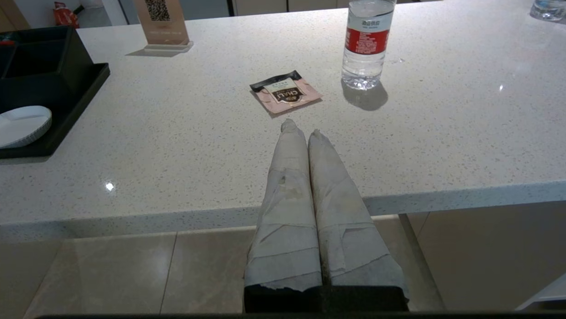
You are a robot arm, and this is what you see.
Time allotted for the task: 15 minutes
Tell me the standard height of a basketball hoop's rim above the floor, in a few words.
10 feet (about 3.05 metres)
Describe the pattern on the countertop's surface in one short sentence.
The countertop is pale with fine speckles scattered across it.
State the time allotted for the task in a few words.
15 minutes
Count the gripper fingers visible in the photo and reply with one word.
Two
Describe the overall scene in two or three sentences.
A pale, speckled countertop holds a small flat packet, a clear plastic bottle and a stand with a QR code, with a dark tray and organizer at the left. Two gripper fingers wrapped in off-white tape reach over the counter's edge from below. Light tiled flooring is visible beneath the counter.
Of the two, the spot at (548, 28) and the pinkish tea sachet at (287, 91), which is closest to the camera?
The pinkish tea sachet at (287, 91)
